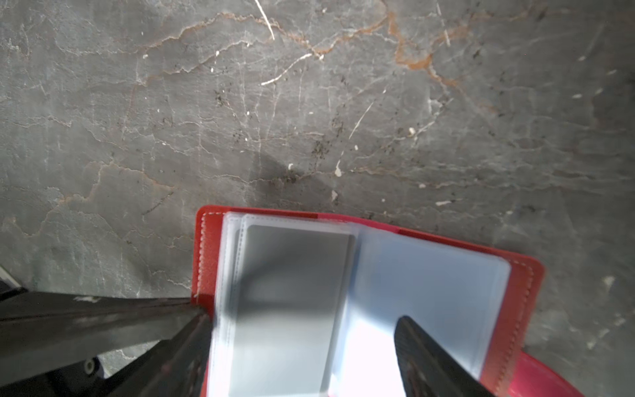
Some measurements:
Query: Range to the grey credit card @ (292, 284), in inches? A rough figure will do. Use a full sentence.
Result: The range from the camera to the grey credit card is 4 inches.
